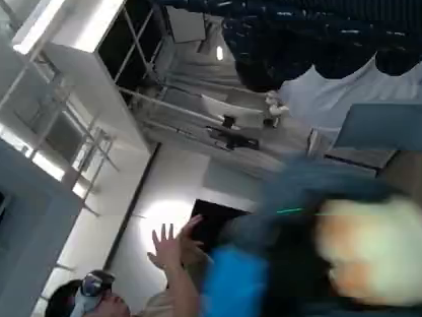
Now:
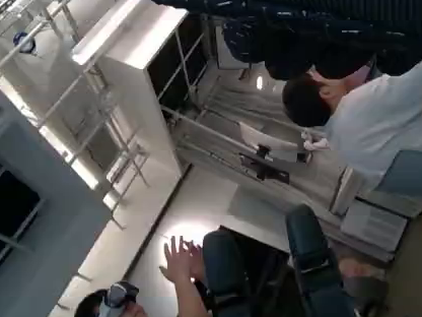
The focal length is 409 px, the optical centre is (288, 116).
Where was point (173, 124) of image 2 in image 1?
[135, 105]
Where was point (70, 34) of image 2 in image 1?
[7, 22]
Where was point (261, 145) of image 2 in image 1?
[226, 116]
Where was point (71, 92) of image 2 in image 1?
[20, 85]
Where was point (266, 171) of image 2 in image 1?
[235, 140]
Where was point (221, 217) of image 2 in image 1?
[197, 191]
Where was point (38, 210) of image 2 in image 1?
[4, 209]
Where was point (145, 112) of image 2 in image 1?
[103, 96]
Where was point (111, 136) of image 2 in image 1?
[70, 124]
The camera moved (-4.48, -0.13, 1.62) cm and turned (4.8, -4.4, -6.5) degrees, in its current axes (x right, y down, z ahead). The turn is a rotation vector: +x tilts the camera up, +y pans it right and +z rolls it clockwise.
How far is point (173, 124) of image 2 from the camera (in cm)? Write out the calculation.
Same point in image 1: (135, 105)
Lens distortion: small
With the camera's turn undone = (135, 105) rotated by (-4.8, 4.4, 6.5) degrees = (170, 124)
Parallax in x = 170 - 173 = -3 px, too small to triangulate
Depth by eye ≈ 431.6 cm
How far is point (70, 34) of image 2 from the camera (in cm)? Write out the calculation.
Same point in image 1: (7, 22)
Lens distortion: small
With the camera's turn undone = (7, 22) rotated by (-4.8, 4.4, 6.5) degrees = (65, 34)
Parallax in x = 65 - 70 = -5 px, too small to triangulate
Depth by eye ≈ 274.3 cm
